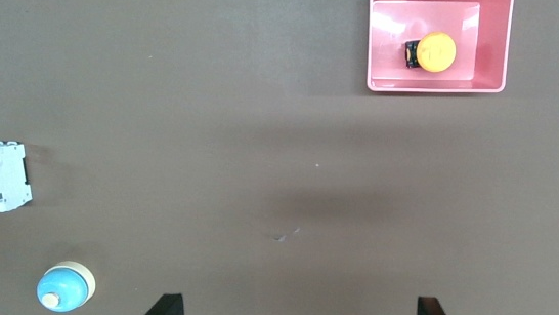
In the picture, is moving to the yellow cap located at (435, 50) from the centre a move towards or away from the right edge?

towards

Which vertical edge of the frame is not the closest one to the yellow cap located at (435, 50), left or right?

left

